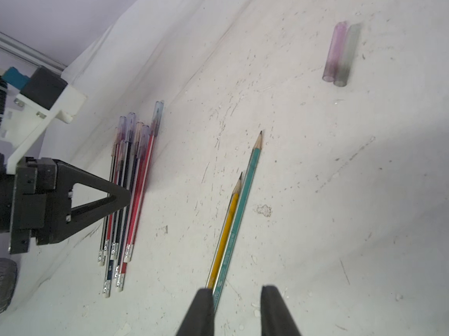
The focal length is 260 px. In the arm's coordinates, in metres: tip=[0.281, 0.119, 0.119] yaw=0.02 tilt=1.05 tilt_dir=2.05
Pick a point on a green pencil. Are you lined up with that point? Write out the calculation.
Green pencil: pixel (257, 145)
Going straight down, the gripper lands at: (335, 292)
Offset right in the picture ~ -0.051 m
Offset up in the picture ~ 0.111 m
Picture right, in the arm's axes = (cos(yaw), sin(yaw)) = (cos(0.02), sin(0.02)) = (1.000, 0.020)
Picture up, in the arm's axes = (-sin(yaw), cos(yaw)) = (-0.020, 1.000)
Move = offset right * picture right + offset up * picture up = -0.051 * (1.000, 0.020) + 0.111 * (-0.020, 1.000) = (-0.053, 0.110) m
Goal = tip + move = (0.281, 0.119) + (-0.053, 0.110) = (0.228, 0.229) m
Distance to move = sqrt((-0.053)**2 + 0.110**2) = 0.122 m
Lined up (within 0.02 m)? 0.122 >= 0.02, so no
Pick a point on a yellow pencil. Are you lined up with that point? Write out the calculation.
Yellow pencil: pixel (236, 189)
Going straight down, the gripper lands at: (335, 292)
Offset right in the picture ~ -0.075 m
Offset up in the picture ~ 0.077 m
Picture right, in the arm's axes = (cos(yaw), sin(yaw)) = (cos(0.02), sin(0.02)) = (1.000, 0.020)
Picture up, in the arm's axes = (-sin(yaw), cos(yaw)) = (-0.020, 1.000)
Move = offset right * picture right + offset up * picture up = -0.075 * (1.000, 0.020) + 0.077 * (-0.020, 1.000) = (-0.077, 0.075) m
Goal = tip + move = (0.281, 0.119) + (-0.077, 0.075) = (0.204, 0.194) m
Distance to move = sqrt((-0.077)**2 + 0.075**2) = 0.107 m
Lined up (within 0.02 m)? 0.107 >= 0.02, so no
